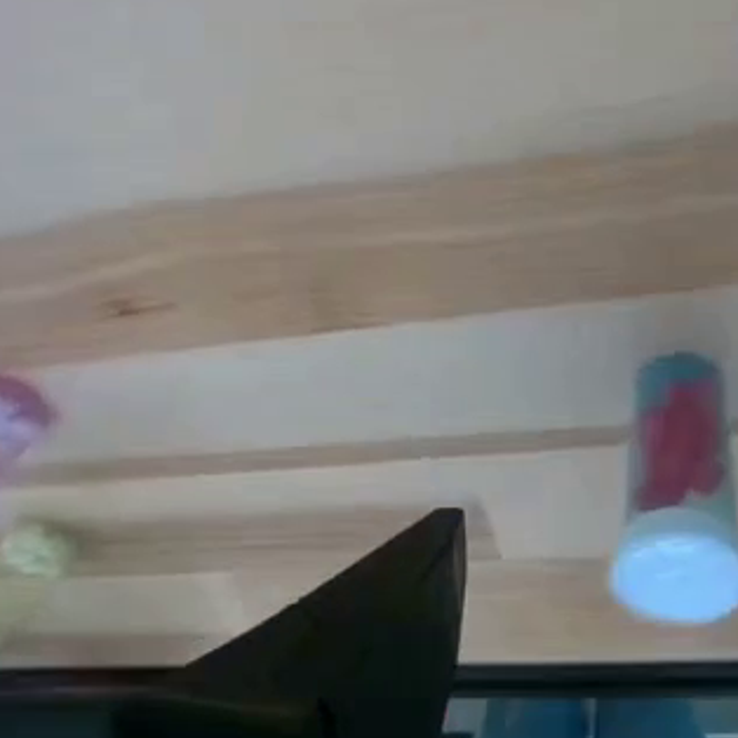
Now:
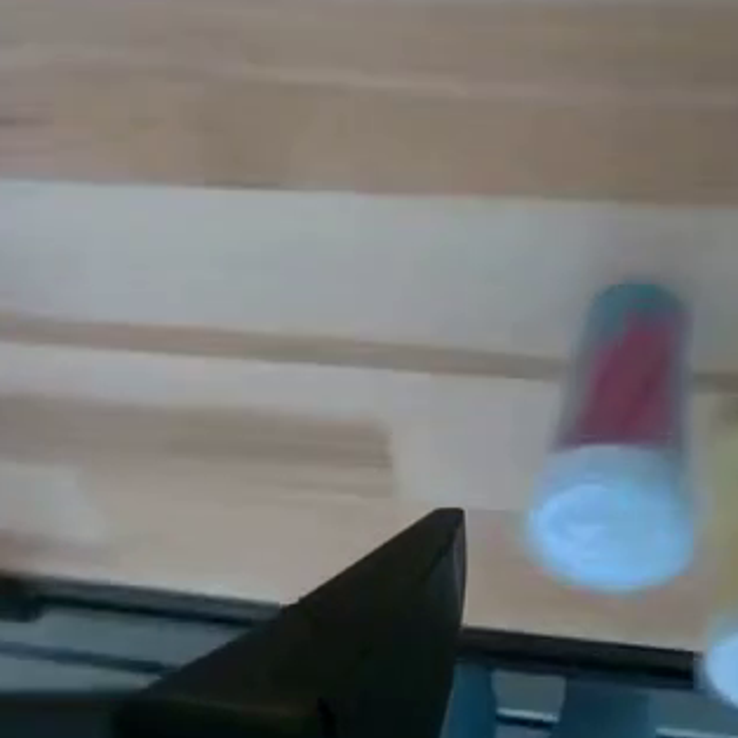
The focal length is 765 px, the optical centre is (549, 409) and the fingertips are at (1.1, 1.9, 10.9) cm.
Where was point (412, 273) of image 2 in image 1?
[488, 375]
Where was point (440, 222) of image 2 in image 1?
[505, 331]
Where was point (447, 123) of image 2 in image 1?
[501, 255]
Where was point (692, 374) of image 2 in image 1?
[734, 422]
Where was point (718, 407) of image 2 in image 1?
out of view
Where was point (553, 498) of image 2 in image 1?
[630, 544]
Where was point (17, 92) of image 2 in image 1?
[155, 286]
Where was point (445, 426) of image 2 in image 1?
[535, 496]
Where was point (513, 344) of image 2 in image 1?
[581, 419]
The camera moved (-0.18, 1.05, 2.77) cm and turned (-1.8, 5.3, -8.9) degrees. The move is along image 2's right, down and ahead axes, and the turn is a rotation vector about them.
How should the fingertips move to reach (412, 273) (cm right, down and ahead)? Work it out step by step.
Same point in image 1: (488, 375)
Lens distortion: small
With the camera's turn undone = (488, 375) rotated by (1.8, -5.3, 8.9) degrees = (424, 336)
Parallax in y = 336 − 273 = 63 px
Pixels from centre = 336 − 409 = -73 px
Depth = (focal length × move down − pixels from centre × move ahead) ÷ parallax = (765 × 1.05 − (-73) × 2.77) ÷ 63 = (803.25 − (-202.21)) ÷ 63 = 1005.46 ÷ 63 = 16.0 cm
Right of the camera = (x − centre x) × depth ÷ focal length = (412 − 549) × 16.0 ÷ 765 = -2.9 cm
Down from the camera = (y − centre y) × depth ÷ focal length = (273 − 409) × 16.0 ÷ 765 = -2.8 cm
From the fingertips = (right, down, depth) − fingertips = (-2.9, -2.8, 16.0) − (1.1, 1.9, 10.9) = (-4.0, -4.7, 5.1) cm
Between the fingers? no
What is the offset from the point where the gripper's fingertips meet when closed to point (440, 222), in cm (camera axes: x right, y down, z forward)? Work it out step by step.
Same point in image 1: (505, 331)
Lens distortion: small
With the camera's turn undone = (505, 331) rotated by (1.8, -5.3, 8.9) degrees = (448, 294)
Parallax in y = 294 − 222 = 72 px
Pixels from centre = 294 − 409 = -115 px
Depth = (focal length × move down − pixels from centre × move ahead) ÷ parallax = (765 × 1.05 − (-115) × 2.77) ÷ 72 = (803.25 − (-318.55)) ÷ 72 = 1121.8 ÷ 72 = 15.6 cm
Right of the camera = (x − centre x) × depth ÷ focal length = (440 − 549) × 15.6 ÷ 765 = -2.2 cm
Down from the camera = (y − centre y) × depth ÷ focal length = (222 − 409) × 15.6 ÷ 765 = -3.8 cm
From the fingertips = (right, down, depth) − fingertips = (-2.2, -3.8, 15.6) − (1.1, 1.9, 10.9) = (-3.3, -5.7, 4.7) cm
Between the fingers? no
